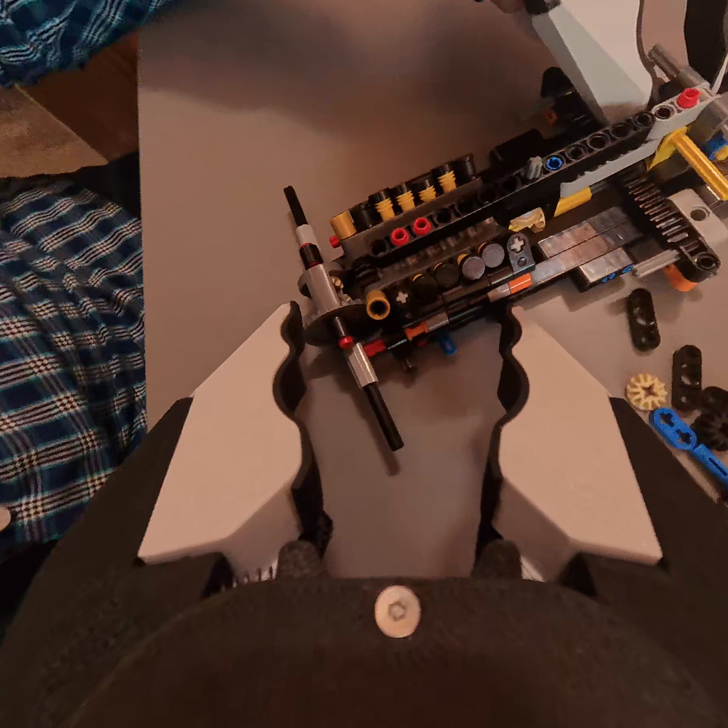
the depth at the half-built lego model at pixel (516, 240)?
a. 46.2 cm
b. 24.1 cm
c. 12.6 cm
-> c
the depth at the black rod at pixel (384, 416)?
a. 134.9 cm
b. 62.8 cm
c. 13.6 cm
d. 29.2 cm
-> c
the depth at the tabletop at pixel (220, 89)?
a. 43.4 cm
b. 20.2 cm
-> b
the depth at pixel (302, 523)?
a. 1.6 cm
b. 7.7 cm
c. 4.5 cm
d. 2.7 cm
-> b
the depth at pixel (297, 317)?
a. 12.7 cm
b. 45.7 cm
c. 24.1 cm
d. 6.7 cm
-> a
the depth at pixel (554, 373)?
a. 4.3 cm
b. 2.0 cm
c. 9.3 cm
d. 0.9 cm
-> c
